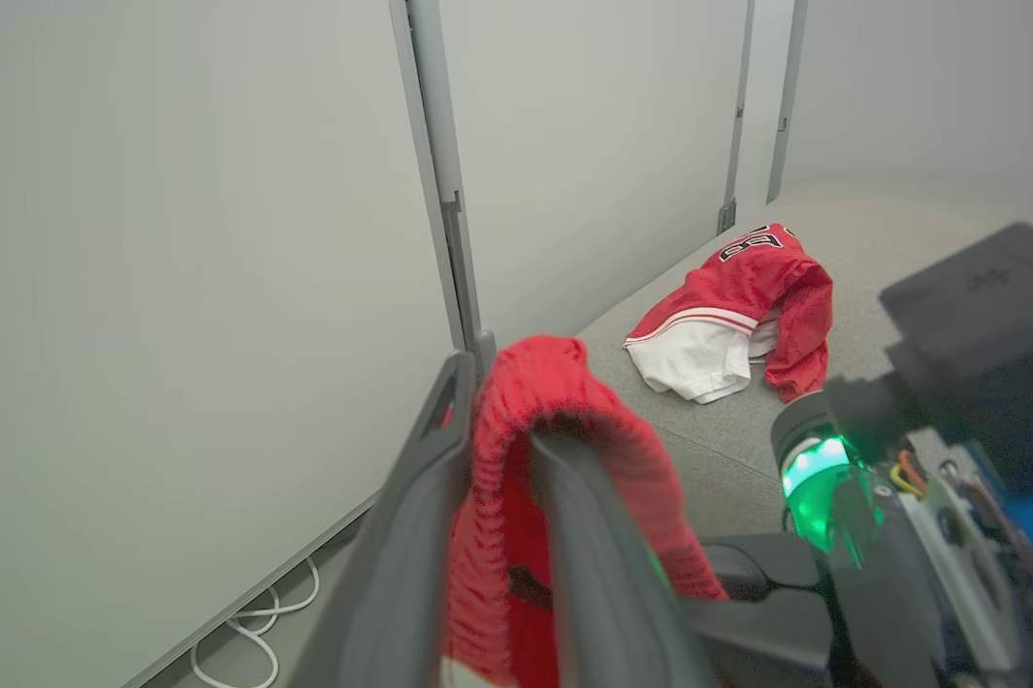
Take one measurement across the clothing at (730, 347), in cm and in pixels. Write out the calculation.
True size ~ 17.8 cm
Opposite edges: (675, 390), (827, 274)
Size in the image = sqrt((827 - 675)**2 + (390 - 274)**2) = 191 px
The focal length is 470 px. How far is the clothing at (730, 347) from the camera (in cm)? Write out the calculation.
Depth = focal length * true size / size in the image = 470 * 17.8 / 191 = 43.8 cm
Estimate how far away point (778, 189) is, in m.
1.421
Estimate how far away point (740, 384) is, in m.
0.463
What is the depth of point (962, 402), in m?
0.068
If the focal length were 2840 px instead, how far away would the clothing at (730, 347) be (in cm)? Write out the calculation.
Depth = focal length * true size / size in the image = 2840 * 17.8 / 191 = 264.7 cm
